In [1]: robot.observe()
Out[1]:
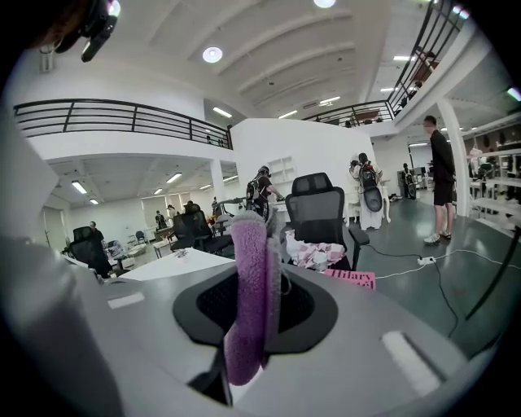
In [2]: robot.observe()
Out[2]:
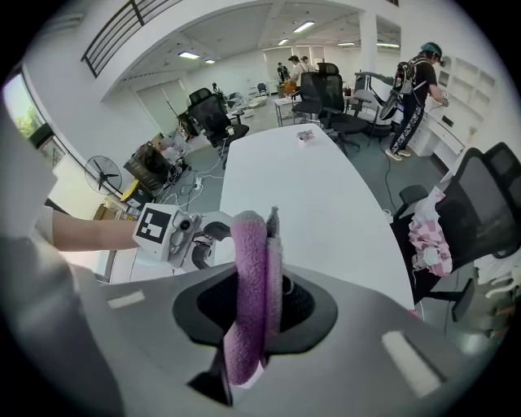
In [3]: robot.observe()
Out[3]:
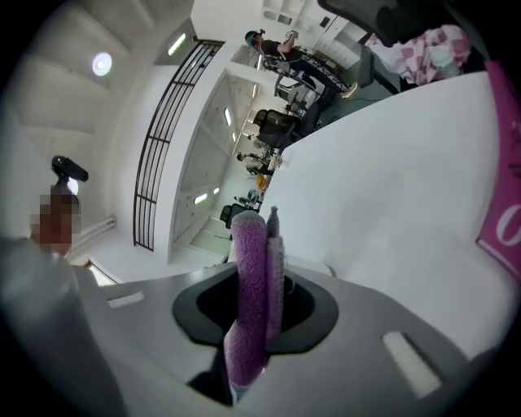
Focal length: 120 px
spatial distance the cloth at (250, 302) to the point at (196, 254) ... 15.0 feet
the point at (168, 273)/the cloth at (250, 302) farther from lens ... the point at (168, 273)
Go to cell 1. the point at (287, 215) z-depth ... 11.7 feet
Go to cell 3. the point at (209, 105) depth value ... 8.8 feet
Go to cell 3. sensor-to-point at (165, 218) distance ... 8.9 feet
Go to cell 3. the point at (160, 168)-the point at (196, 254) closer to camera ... the point at (160, 168)
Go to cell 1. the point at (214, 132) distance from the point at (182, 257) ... 14.0 feet
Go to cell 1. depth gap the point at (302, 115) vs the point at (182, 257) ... 18.9 feet
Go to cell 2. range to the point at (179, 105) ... 10.9 feet
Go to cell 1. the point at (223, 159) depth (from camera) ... 12.2 feet
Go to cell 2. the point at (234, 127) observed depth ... 5.5 feet
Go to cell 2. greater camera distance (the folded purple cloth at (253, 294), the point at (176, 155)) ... the point at (176, 155)
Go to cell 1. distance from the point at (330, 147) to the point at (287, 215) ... 7.2 feet
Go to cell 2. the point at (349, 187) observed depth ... 1.3 feet
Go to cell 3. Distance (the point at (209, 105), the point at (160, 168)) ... 6.9 feet
